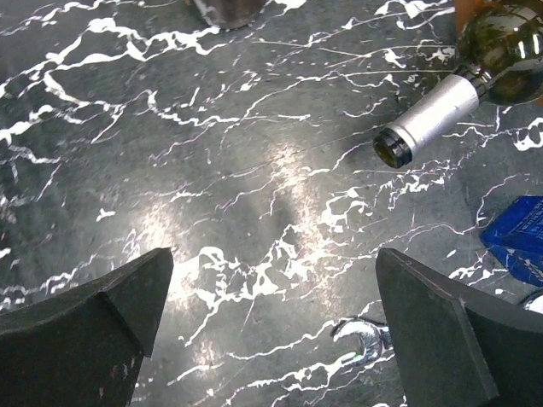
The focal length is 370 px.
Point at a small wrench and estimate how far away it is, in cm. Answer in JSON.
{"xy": [371, 332], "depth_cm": 33.5}
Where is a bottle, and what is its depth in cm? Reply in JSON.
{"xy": [527, 36], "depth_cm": 22.9}
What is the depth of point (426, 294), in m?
0.098
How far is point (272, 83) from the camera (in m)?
0.321
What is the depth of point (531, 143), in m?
0.338
